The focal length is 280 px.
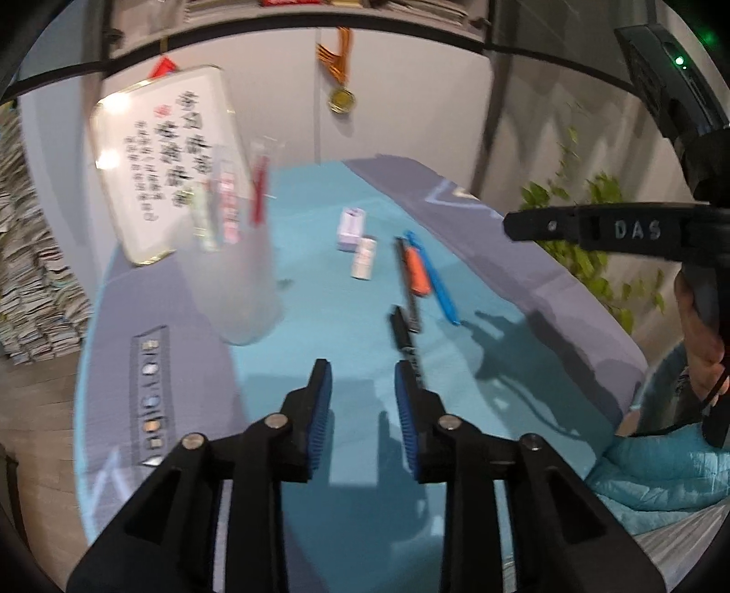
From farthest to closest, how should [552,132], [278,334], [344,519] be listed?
[552,132] > [278,334] > [344,519]

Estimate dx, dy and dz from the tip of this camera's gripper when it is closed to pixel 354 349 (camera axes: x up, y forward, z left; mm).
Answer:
(-5, 84, 9)

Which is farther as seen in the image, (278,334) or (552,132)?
(552,132)

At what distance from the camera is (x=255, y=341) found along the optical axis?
0.212 meters

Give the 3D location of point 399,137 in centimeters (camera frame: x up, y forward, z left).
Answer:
(44.7, 68.3, -9.2)

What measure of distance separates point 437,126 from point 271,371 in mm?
797

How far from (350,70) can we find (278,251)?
1.755 feet

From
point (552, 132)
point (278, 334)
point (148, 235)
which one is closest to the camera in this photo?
point (278, 334)

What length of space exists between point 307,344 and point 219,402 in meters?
0.083

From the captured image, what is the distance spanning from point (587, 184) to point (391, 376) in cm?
74.5

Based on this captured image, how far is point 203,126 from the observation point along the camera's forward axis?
266 mm

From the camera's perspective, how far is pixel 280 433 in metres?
0.071

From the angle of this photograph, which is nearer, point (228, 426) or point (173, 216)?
point (228, 426)

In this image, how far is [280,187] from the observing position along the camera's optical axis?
1.344 feet

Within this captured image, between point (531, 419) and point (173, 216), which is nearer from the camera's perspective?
point (531, 419)

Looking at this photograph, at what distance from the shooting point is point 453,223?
0.361 metres

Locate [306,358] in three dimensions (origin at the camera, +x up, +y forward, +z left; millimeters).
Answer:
(-46, 206, 46)

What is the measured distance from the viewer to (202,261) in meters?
0.147

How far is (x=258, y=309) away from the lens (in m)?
0.197

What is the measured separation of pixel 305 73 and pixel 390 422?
0.684m

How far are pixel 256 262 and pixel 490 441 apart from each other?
0.546ft

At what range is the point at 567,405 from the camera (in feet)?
0.587

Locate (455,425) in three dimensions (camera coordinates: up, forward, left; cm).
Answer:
(-3.8, 7.4, -2.6)

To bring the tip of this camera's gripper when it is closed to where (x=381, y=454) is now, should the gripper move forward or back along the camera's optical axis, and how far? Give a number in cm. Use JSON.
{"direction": "forward", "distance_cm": 2.7}

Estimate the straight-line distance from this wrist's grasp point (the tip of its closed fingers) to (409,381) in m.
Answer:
0.032

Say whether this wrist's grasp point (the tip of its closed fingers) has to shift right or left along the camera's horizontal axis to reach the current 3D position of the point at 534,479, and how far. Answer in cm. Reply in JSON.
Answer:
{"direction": "right", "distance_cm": 4.2}

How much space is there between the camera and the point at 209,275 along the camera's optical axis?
6.09 inches
